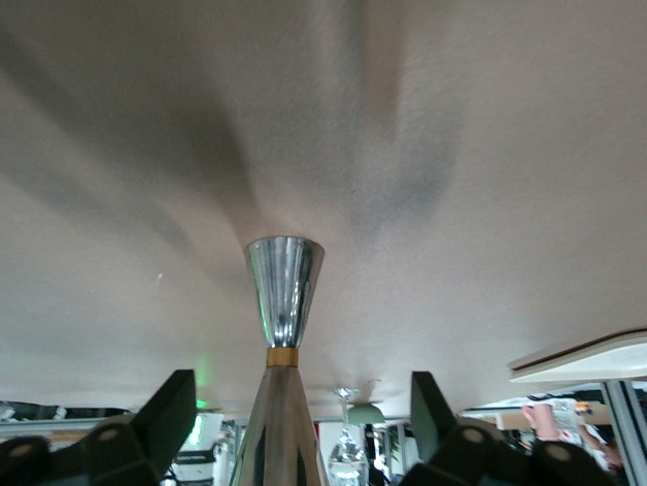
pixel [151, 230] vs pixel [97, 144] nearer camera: Pixel [97, 144].
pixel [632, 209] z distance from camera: 173 mm.
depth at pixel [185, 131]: 123 mm.
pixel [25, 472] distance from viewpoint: 93 mm.
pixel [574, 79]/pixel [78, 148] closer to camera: Pixel [574, 79].
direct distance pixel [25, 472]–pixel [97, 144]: 91 mm.
